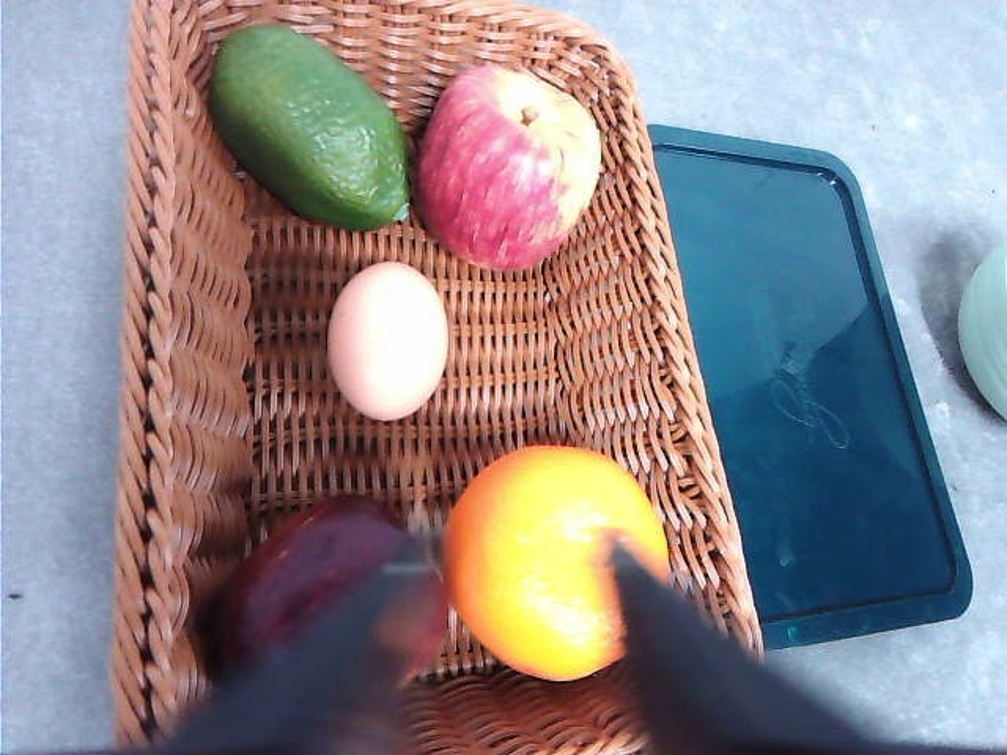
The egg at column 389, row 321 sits 25.1 centimetres from the camera.
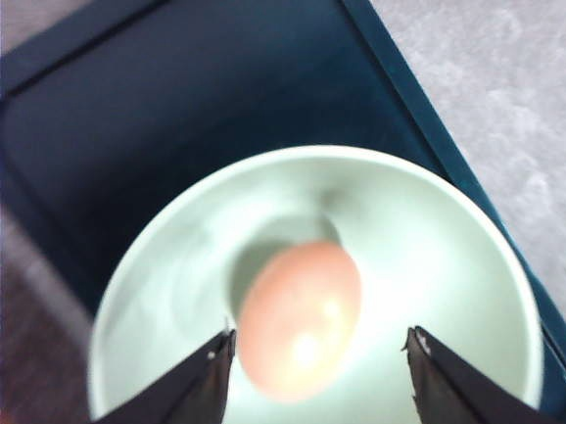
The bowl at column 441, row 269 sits 16.7 centimetres from the camera.
